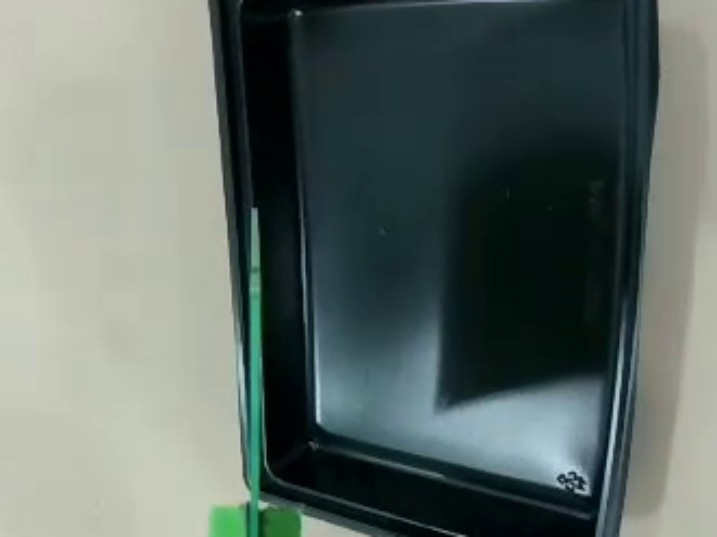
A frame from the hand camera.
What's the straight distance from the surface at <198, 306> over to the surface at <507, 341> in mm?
131 mm

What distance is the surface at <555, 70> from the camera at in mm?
224 mm

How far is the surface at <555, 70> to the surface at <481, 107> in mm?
27 mm

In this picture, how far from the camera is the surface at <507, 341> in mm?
250 mm

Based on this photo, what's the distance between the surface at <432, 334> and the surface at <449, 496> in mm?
57 mm

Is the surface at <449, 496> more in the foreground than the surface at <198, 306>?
yep

